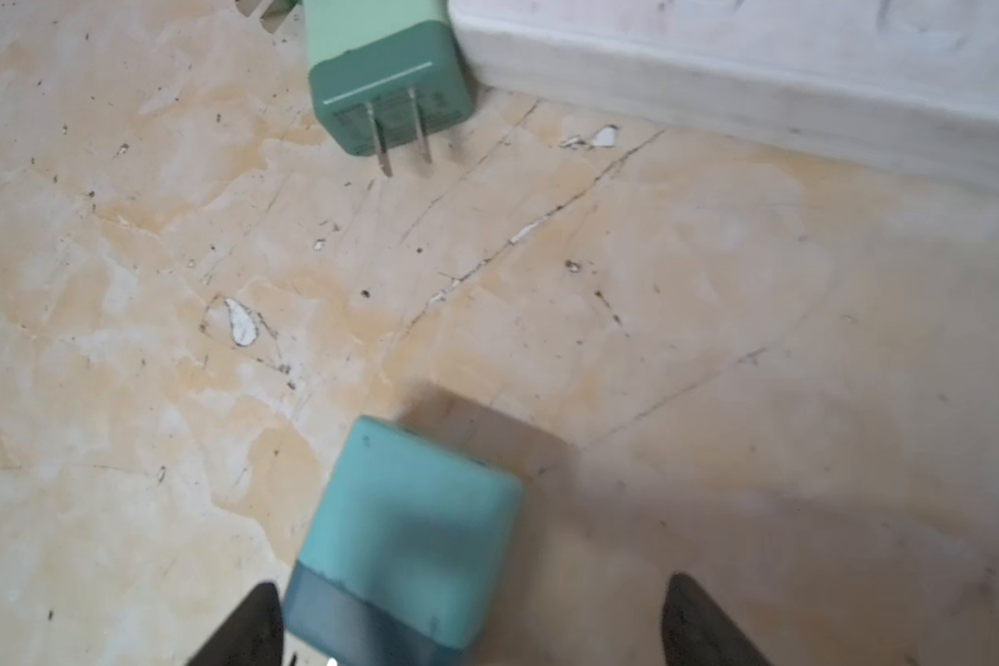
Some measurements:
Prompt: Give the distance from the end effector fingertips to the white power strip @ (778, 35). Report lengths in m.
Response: about 0.125 m

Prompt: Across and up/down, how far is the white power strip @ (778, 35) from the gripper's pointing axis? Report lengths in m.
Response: right by 0.068 m, up by 0.082 m

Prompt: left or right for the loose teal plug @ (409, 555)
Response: left

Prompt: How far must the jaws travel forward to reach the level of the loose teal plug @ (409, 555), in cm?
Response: about 1.9 cm

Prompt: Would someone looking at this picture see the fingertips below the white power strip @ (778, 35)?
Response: yes

